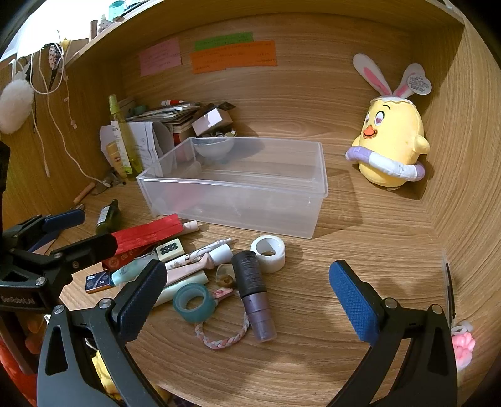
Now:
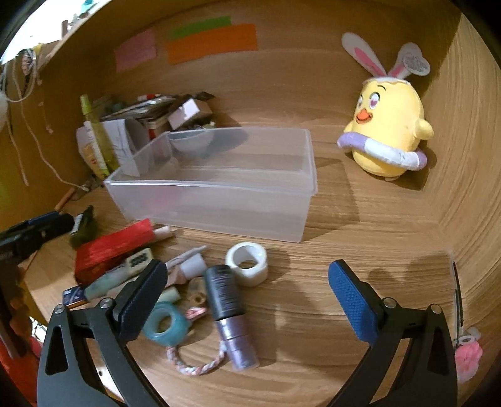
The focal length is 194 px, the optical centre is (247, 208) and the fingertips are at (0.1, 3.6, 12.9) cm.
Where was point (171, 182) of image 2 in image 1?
[198, 181]
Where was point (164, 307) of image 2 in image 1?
[195, 288]
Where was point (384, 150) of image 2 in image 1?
[385, 162]
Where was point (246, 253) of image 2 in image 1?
[267, 244]
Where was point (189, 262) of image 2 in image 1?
[217, 251]
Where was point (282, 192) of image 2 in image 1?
[299, 194]
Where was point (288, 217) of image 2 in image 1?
[301, 217]
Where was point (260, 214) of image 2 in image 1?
[279, 212]
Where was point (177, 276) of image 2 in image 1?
[206, 261]
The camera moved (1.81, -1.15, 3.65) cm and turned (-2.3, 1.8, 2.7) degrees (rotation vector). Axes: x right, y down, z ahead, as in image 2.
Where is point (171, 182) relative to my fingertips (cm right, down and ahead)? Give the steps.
In image 1: (198, 181)
Lens distortion: too large to triangulate
Depth ≈ 18.6 cm
Right of the camera ≈ -7.7 cm
Down from the camera ≈ -2.6 cm
From the fingertips = (right, down, depth) - fingertips = (-7.7, -2.6, 18.6) - (0.1, 3.6, 12.9) = (-7.8, -6.2, 5.7) cm
Would closing now pinch that exact spot? no
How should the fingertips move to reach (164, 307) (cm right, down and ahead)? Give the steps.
In image 1: (195, 288)
Lens distortion: too large to triangulate
Depth ≈ 14.3 cm
Right of the camera ≈ -7.2 cm
Down from the camera ≈ 8.7 cm
From the fingertips = (right, down, depth) - fingertips = (-7.2, 8.7, 14.3) - (0.1, 3.6, 12.9) = (-7.3, 5.1, 1.4) cm
Would closing now pinch that exact spot? no
